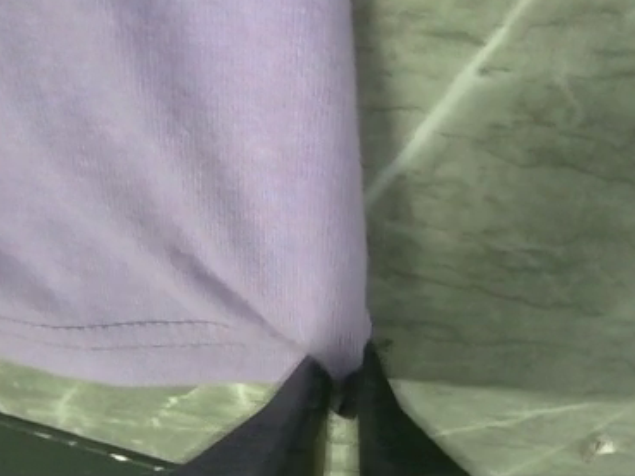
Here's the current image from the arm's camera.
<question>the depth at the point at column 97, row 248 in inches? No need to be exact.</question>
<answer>6 inches.</answer>
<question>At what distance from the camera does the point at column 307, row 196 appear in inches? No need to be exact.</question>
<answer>5 inches.</answer>
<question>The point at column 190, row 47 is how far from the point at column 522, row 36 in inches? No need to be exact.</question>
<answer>2 inches.</answer>
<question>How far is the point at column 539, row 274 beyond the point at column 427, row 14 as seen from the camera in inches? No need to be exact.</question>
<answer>1 inch.</answer>
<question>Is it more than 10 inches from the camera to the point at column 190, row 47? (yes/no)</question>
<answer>No.</answer>
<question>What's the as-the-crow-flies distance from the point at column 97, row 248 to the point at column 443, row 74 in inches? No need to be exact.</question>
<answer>3 inches.</answer>
